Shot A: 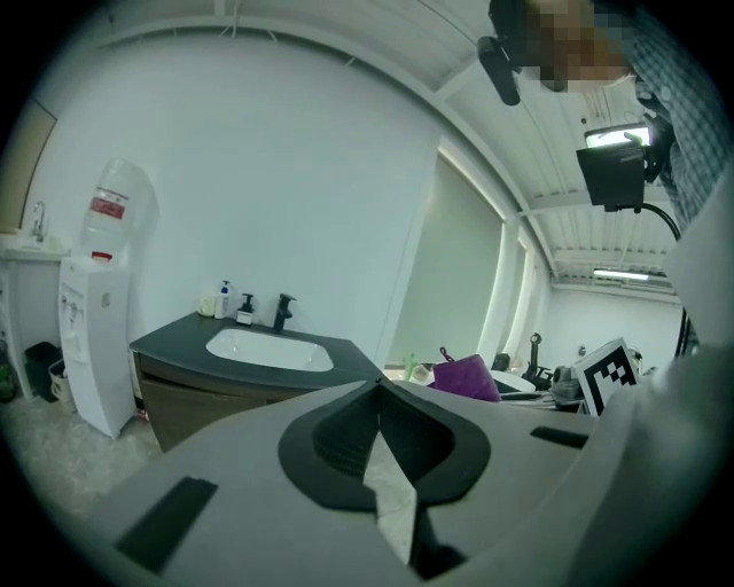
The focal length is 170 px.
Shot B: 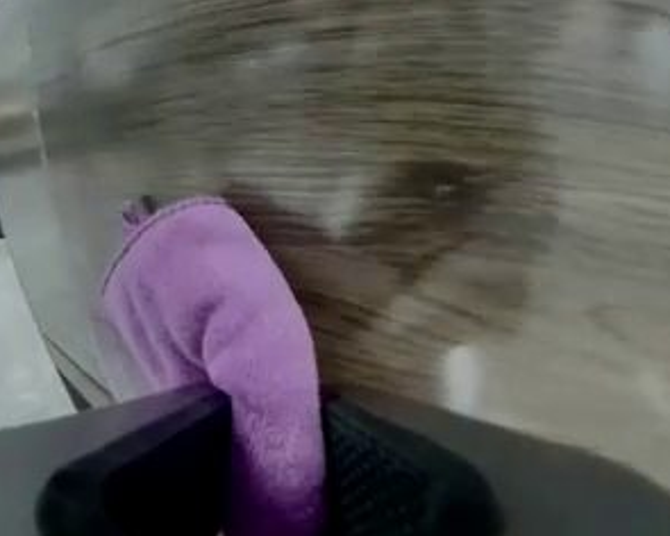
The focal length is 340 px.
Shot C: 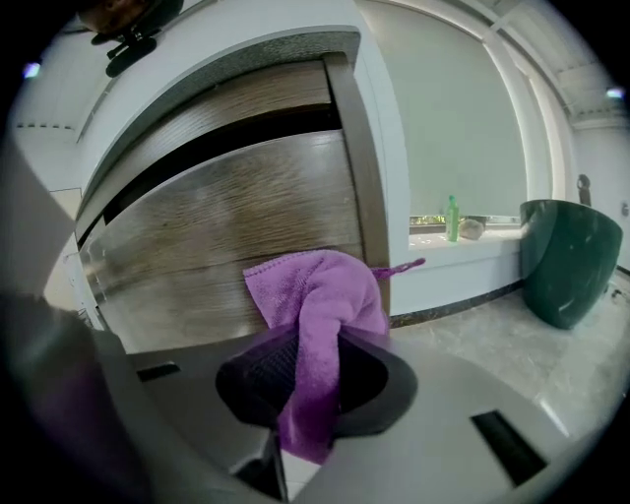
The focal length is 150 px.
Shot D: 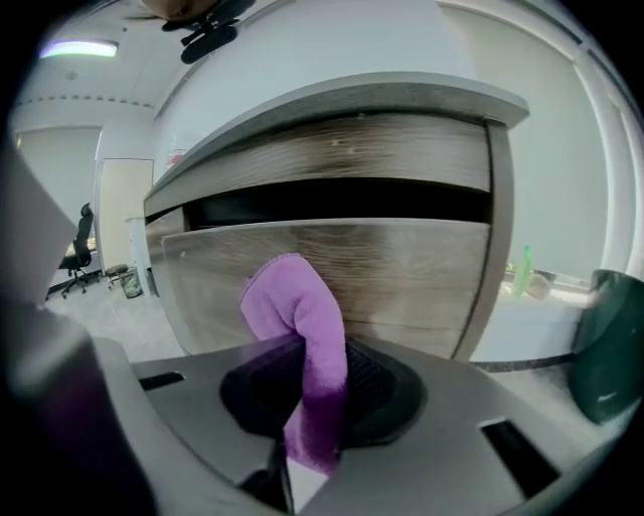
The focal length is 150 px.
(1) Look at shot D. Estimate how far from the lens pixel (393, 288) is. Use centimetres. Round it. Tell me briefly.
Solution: The camera depth at pixel (393, 288) is 9 centimeters.
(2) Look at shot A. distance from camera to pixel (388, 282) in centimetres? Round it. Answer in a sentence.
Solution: The estimated depth of pixel (388, 282) from the camera is 108 centimeters.
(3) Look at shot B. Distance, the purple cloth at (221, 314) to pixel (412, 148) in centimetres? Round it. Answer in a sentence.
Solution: Between the purple cloth at (221, 314) and pixel (412, 148), the distance is 7 centimeters.
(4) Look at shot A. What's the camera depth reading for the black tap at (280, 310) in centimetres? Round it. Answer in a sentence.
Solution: The black tap at (280, 310) lies at roughly 72 centimeters from the camera.
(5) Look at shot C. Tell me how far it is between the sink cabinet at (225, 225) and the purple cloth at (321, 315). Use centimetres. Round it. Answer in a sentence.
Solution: In the real scene, the sink cabinet at (225, 225) and the purple cloth at (321, 315) are separated by 9 centimeters, point to point.
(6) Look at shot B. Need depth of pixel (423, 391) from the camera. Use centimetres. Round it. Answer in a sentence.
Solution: From where the picture was taken, pixel (423, 391) is about 10 centimeters away.
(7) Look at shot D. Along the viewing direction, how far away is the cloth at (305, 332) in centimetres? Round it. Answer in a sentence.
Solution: As far as I can tell, the cloth at (305, 332) is 9 centimeters from the camera.
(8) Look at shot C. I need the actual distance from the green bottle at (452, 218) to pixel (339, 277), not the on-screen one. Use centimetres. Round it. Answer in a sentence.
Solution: Measured point to point, the green bottle at (452, 218) and pixel (339, 277) are 85 centimeters apart.
